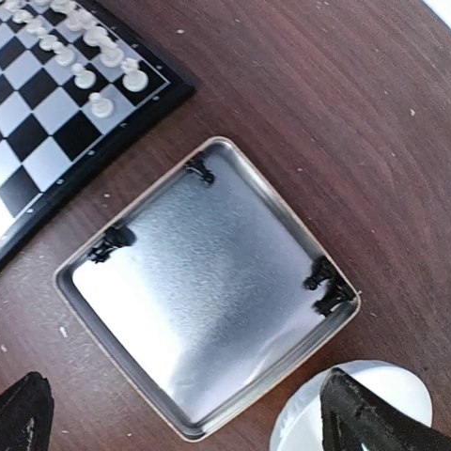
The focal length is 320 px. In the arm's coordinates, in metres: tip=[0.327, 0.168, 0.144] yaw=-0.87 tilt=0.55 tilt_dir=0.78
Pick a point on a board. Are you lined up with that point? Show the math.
Board: at (19, 141)
Where the gripper would land: (194, 323)
Gap right in the image ≈ -0.137 m
Gap up in the image ≈ 0.142 m
Image right, in the arm's axes = (cos(yaw), sin(yaw)) = (cos(-0.87), sin(-0.87)) = (0.645, -0.764)
Image up, in the arm's axes = (-sin(yaw), cos(yaw)) = (0.764, 0.645)
Move = gap right × image right + gap up × image up = -0.137 × (0.645, -0.764) + 0.142 × (0.764, 0.645) = (0.020, 0.196) m
Goal = tip + move = (0.327, 0.168) + (0.020, 0.196) = (0.347, 0.364) m
Length of the move = √(0.020² + 0.196²) = 0.197 m
Lined up (within 0.02 m)? 0.197 ≥ 0.02, so no
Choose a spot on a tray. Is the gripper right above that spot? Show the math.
Tray: at (188, 288)
Where the gripper would land: (194, 323)
Gap right in the image ≈ -0.004 m
Gap up in the image ≈ 0.025 m
Image right, in the arm's axes = (cos(yaw), sin(yaw)) = (cos(-0.87), sin(-0.87)) = (0.645, -0.764)
Image up, in the arm's axes = (-sin(yaw), cos(yaw)) = (0.764, 0.645)
Move = gap right × image right + gap up × image up = -0.004 × (0.645, -0.764) + 0.025 × (0.764, 0.645) = (0.017, 0.019) m
Goal = tip + move = (0.327, 0.168) + (0.017, 0.019) = (0.344, 0.187) m
Length of the move = √(0.017² + 0.019²) = 0.025 m
Lined up (within 0.02 m)? 0.025 ≥ 0.02, so no
